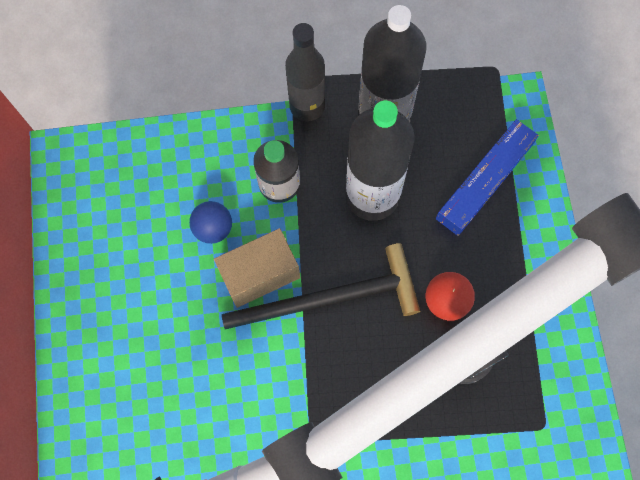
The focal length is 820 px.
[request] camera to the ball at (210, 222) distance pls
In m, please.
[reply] Roughly 1.25 meters from the viewpoint.
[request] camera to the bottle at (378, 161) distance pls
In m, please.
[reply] Roughly 1.08 meters from the viewpoint.
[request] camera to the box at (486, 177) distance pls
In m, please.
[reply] Roughly 1.29 meters from the viewpoint.
